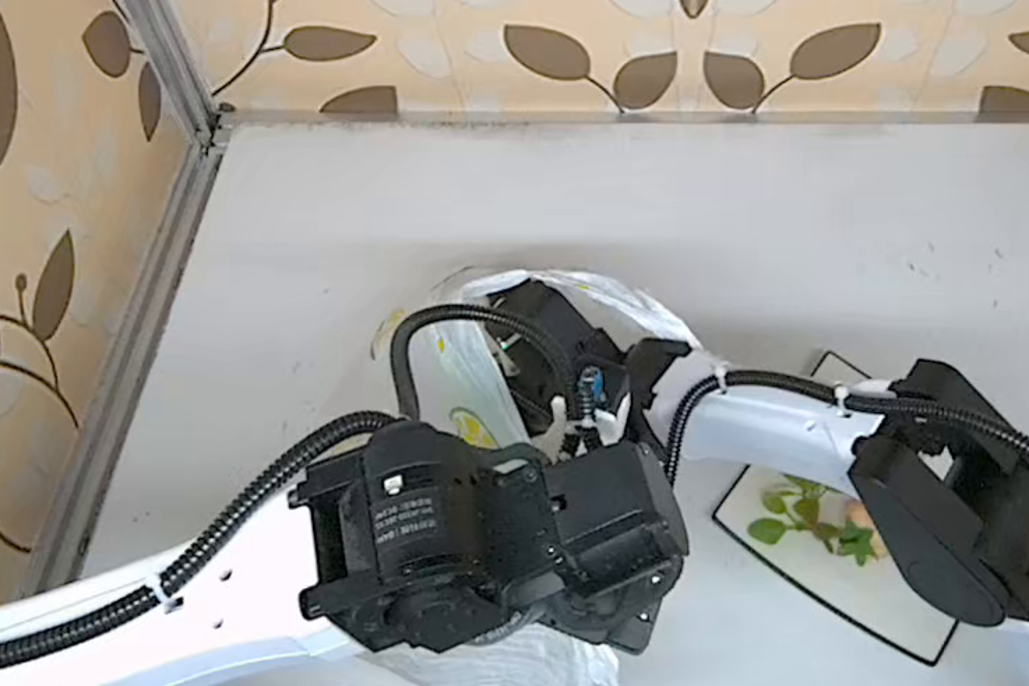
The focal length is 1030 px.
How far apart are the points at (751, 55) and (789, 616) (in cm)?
62.4
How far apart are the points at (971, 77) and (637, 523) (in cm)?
91.7
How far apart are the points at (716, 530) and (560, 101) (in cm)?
57.5
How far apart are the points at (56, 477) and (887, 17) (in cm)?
98.3
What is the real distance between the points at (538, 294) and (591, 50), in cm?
49.8
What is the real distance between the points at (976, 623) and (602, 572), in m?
0.243
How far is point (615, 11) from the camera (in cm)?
115.1
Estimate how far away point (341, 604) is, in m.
0.401
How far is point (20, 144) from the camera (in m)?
0.913
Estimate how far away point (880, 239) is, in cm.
121.3
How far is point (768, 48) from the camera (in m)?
1.191
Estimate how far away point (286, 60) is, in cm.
120.4
